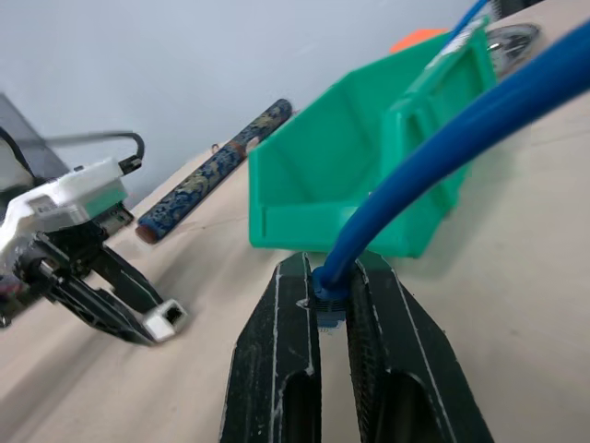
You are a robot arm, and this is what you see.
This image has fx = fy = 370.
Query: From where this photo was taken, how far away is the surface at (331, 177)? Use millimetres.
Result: Maybe 267 mm.
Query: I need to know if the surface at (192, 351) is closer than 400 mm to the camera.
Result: yes
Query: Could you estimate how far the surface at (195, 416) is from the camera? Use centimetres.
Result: 17.8 cm, roughly.
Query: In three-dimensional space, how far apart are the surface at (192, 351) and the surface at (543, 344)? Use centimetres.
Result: Estimated: 18.1 cm.
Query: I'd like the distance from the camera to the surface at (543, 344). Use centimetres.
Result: Somewhere near 12.1 cm.
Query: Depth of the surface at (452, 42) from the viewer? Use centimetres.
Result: Roughly 20.6 cm.
